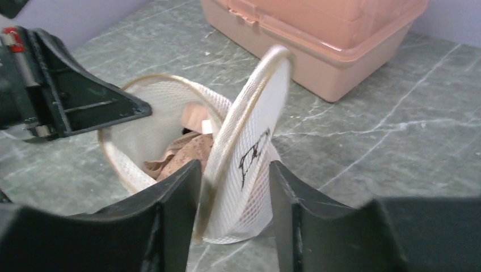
From the camera, how far is the bag at x=234, y=212? Reply in plain English.
It's roughly 6.2 inches from the lens.
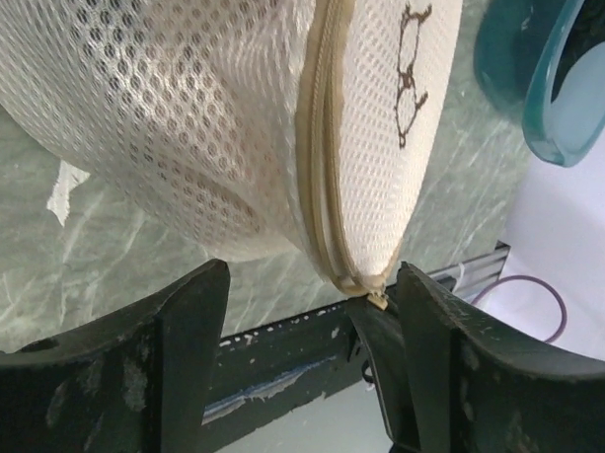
From the camera, how far is the bag at x=113, y=57? Reply in plain English.
It's roughly 4.7 inches from the lens.
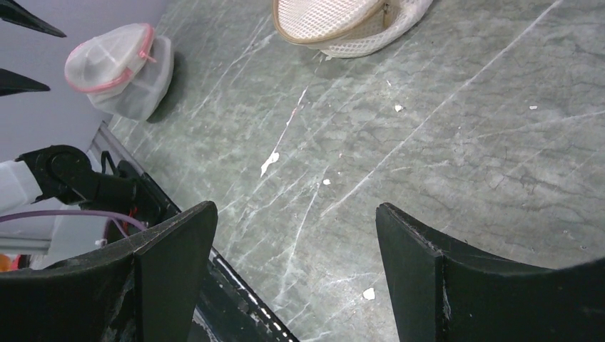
From the camera, how far is the laundry bag at x=345, y=28? Reply in plain English.
It's roughly 11.5 inches from the lens.
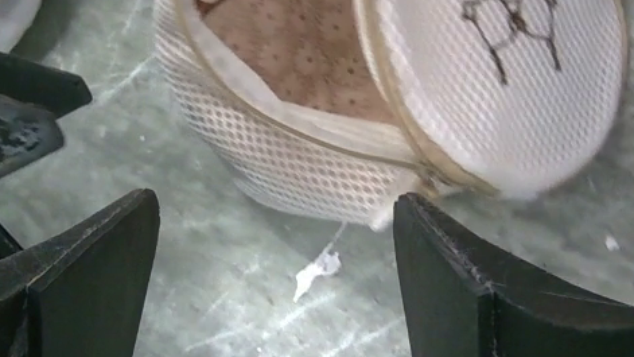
From the camera, how far is the bag at x=393, y=45? Reply in plain English.
It's roughly 8.7 inches from the lens.
